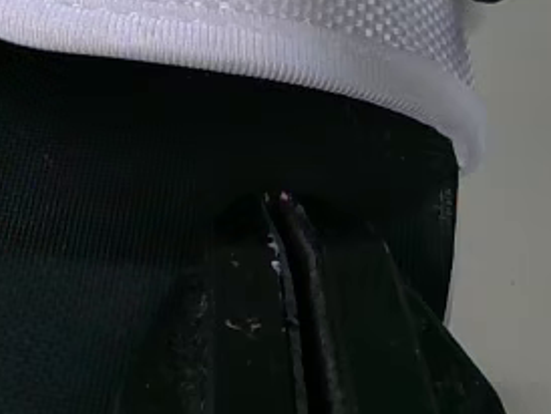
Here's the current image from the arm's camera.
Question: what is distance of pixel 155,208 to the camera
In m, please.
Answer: 0.102 m.

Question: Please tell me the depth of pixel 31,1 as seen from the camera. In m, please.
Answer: 0.085 m.

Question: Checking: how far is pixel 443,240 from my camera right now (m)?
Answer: 0.111 m.

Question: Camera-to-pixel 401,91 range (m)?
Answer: 0.095 m.

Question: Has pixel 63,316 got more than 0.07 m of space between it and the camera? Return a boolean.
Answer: True

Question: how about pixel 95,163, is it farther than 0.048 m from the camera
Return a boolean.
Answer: True

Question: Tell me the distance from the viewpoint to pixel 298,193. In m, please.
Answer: 0.104 m.

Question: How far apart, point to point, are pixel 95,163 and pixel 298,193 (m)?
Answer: 0.028 m.

